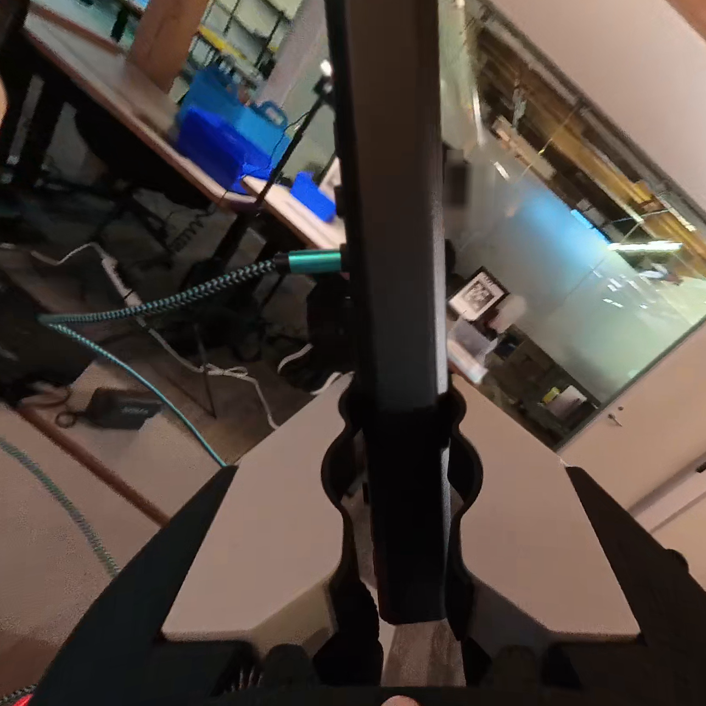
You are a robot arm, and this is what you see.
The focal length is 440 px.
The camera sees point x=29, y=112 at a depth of 2698 mm.
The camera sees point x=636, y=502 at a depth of 3732 mm.
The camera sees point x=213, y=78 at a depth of 2194 mm.
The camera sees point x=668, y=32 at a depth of 3057 mm.
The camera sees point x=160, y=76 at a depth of 2885 mm.
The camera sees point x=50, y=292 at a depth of 2039 mm.
